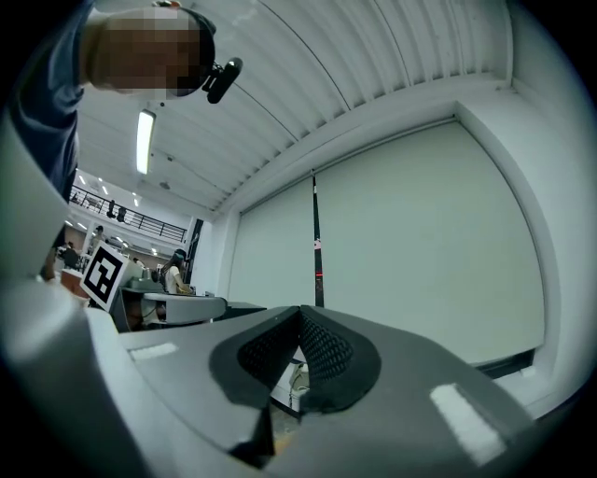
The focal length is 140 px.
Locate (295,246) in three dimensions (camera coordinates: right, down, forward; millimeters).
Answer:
(-70, 135, 1516)

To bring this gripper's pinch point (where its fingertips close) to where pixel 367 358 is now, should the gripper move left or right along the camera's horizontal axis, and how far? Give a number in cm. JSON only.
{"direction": "right", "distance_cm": 3.8}

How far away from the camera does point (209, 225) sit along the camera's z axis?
3.315 m

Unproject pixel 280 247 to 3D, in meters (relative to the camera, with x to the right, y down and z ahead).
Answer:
(-0.256, 0.159, 1.662)

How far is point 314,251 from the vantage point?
134.5 cm

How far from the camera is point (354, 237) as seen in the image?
1.135 metres

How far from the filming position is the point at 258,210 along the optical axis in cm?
225.5

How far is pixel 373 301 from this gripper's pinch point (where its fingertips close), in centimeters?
104.7

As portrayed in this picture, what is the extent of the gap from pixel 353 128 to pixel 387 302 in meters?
1.553

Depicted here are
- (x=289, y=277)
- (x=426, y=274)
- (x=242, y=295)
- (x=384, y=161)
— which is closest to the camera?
(x=426, y=274)

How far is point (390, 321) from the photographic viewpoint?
782 mm

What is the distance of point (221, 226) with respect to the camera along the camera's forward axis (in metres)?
2.636

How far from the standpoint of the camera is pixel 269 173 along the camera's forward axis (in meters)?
1.814

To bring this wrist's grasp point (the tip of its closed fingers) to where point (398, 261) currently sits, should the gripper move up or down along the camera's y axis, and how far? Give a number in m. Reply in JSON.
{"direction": "down", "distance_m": 0.138}

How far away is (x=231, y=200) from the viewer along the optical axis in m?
2.481

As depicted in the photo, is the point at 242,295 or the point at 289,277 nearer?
the point at 289,277

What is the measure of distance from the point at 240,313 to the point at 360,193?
4.471 feet

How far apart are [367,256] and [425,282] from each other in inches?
17.95

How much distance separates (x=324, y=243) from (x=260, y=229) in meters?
1.118

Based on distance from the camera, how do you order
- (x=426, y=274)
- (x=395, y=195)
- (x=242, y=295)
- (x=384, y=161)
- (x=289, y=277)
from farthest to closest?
(x=242, y=295) > (x=289, y=277) > (x=384, y=161) > (x=395, y=195) > (x=426, y=274)

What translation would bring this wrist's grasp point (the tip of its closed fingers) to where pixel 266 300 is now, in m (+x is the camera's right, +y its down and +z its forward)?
(-0.413, 0.726, 1.446)

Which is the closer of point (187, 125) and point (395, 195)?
point (395, 195)

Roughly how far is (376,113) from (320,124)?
2.017 ft

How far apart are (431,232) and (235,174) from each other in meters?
2.557

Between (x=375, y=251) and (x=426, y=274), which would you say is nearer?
(x=426, y=274)

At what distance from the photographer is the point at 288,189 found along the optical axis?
6.179ft

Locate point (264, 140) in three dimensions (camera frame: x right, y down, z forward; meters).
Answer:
(-0.466, -1.177, 1.537)
